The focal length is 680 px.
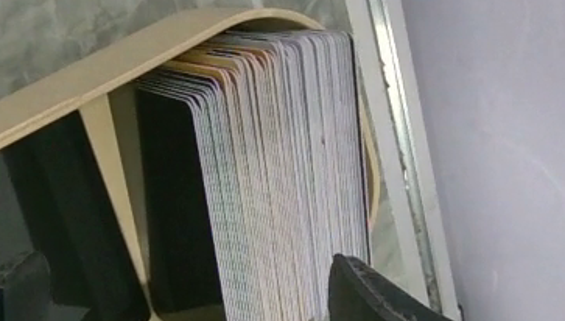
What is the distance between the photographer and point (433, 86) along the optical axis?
0.334 metres

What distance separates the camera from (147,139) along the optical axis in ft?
0.640

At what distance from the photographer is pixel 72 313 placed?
0.688 ft

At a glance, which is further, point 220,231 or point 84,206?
point 84,206

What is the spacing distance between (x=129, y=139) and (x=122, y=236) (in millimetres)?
35

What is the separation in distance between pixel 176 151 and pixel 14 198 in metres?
0.053

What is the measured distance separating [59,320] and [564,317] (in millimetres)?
255

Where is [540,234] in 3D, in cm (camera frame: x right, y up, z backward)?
(12.2, -3.6, -33.4)

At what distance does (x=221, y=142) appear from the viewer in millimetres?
176

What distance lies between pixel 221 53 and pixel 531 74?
159mm

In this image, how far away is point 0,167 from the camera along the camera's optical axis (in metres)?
0.188

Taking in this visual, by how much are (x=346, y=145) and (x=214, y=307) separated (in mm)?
61

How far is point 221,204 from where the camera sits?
181mm

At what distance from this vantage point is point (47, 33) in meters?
0.197

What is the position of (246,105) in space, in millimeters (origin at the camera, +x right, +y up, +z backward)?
(-10, 14, -178)

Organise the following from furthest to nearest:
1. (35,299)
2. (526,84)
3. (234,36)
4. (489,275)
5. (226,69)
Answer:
(489,275), (526,84), (234,36), (226,69), (35,299)

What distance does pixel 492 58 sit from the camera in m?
0.303

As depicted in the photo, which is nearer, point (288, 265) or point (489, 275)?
point (288, 265)

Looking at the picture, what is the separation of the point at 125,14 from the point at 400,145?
0.148 metres

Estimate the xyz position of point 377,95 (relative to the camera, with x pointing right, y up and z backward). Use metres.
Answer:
(0.039, 0.027, -0.288)

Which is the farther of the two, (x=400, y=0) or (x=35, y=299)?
(x=400, y=0)

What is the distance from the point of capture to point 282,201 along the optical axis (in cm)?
19.1

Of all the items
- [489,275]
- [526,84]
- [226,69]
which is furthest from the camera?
[489,275]
